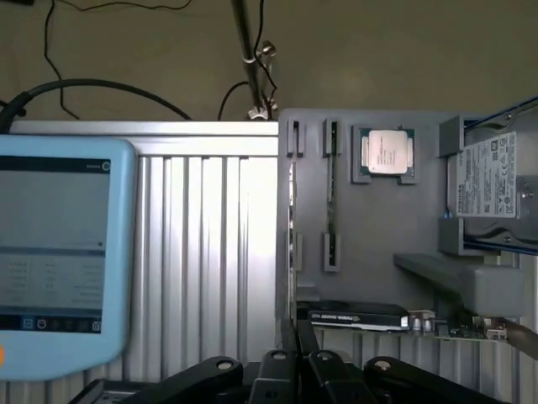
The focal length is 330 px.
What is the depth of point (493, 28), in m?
1.183
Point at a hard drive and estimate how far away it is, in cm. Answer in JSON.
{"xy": [493, 172], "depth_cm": 25.2}
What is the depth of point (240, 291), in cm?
33.9
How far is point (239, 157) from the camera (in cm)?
34.4
